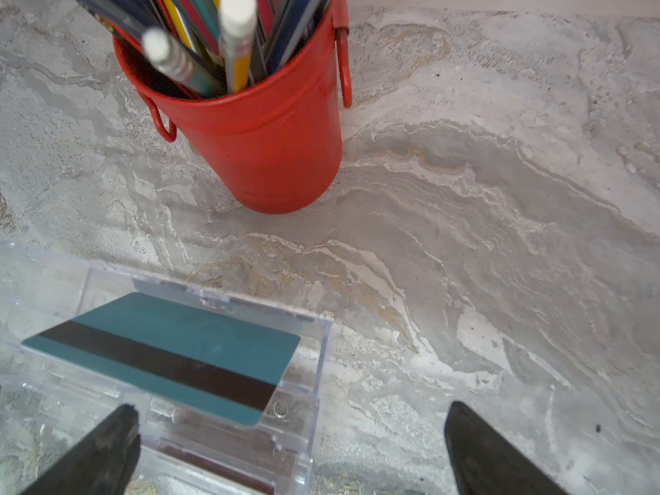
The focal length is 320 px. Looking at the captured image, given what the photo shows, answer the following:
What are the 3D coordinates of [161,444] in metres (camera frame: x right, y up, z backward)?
(-0.108, -0.117, -0.191)

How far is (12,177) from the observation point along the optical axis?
24.9 cm

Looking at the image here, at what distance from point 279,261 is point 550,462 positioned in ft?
0.582

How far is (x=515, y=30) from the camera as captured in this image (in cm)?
24.0

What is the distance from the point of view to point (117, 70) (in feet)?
0.872

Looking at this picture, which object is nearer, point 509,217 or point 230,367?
point 230,367

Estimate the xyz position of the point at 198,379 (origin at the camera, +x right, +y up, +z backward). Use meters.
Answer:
(-0.043, -0.040, -0.098)

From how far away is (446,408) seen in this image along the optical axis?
188 millimetres

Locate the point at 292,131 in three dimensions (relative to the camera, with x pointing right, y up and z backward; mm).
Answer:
(-18, 50, -144)

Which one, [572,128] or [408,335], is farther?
[572,128]

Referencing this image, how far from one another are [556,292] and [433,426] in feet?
0.328

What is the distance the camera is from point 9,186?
0.811ft

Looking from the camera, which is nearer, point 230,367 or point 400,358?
point 230,367

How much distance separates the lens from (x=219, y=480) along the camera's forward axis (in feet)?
0.609

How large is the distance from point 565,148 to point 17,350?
0.404 metres

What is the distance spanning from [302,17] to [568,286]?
19.7 centimetres

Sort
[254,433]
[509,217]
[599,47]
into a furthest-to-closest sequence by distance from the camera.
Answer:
[599,47] → [509,217] → [254,433]

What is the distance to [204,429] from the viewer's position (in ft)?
0.628

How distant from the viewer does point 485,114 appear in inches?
8.94

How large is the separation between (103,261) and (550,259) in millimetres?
303

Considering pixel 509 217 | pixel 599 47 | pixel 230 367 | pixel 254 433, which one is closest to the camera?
pixel 230 367

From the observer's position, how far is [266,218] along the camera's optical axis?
22.2 centimetres

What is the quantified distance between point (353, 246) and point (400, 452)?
11.4 centimetres
